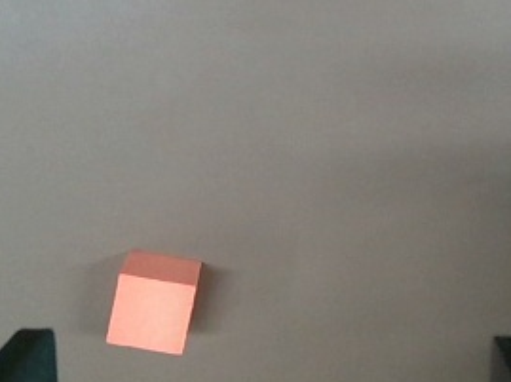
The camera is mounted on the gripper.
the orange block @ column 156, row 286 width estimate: 64 millimetres
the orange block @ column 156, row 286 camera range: 589 millimetres
